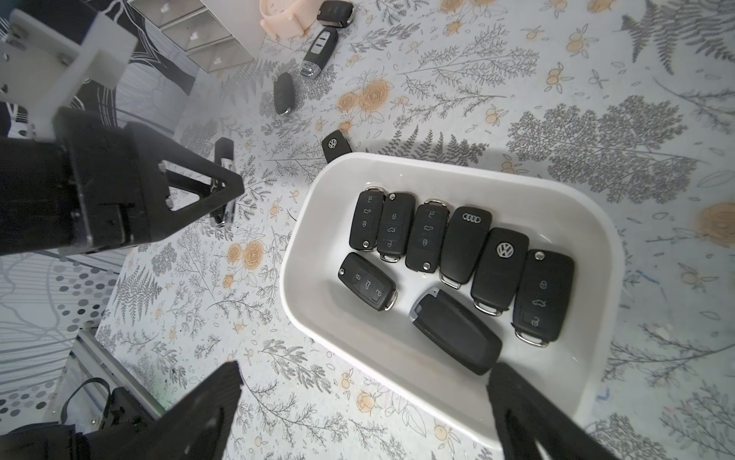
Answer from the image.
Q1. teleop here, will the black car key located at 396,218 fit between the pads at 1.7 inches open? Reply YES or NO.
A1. YES

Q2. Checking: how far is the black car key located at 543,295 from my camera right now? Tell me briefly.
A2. About 7.8 inches from the camera.

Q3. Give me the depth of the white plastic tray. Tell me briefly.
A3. Looks like 9.9 inches.

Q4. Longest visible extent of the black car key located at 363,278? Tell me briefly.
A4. Approximately 2.7 inches.

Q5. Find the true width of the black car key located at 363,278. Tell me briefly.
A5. Probably around 1.3 inches.

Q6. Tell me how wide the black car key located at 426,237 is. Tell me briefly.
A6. Close to 1.2 inches.

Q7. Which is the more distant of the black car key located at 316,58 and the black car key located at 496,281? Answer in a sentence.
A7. The black car key located at 316,58 lies farther out.

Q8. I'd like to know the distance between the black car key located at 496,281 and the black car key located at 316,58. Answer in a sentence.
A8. They're about 15.0 inches apart.

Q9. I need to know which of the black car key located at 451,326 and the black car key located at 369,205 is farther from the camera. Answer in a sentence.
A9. My answer is the black car key located at 369,205.

